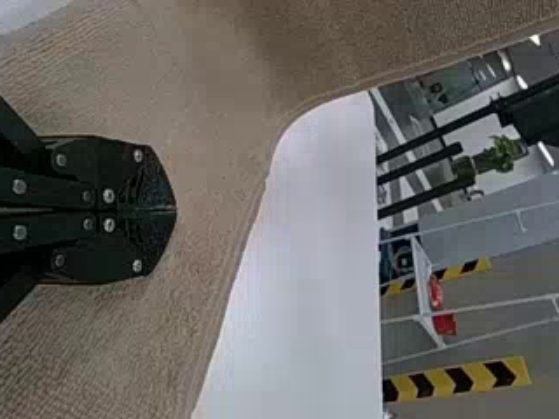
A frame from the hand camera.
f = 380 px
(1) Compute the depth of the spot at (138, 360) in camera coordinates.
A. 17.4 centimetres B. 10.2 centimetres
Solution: A
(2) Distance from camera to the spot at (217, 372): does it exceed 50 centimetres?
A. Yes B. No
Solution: B
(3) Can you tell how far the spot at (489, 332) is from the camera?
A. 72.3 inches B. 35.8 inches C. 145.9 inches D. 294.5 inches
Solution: A
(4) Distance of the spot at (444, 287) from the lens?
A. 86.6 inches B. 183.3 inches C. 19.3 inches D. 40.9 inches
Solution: A
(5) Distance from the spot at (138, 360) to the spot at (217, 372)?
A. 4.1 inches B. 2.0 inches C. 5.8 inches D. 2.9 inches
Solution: B
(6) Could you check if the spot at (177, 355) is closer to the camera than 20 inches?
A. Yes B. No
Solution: A
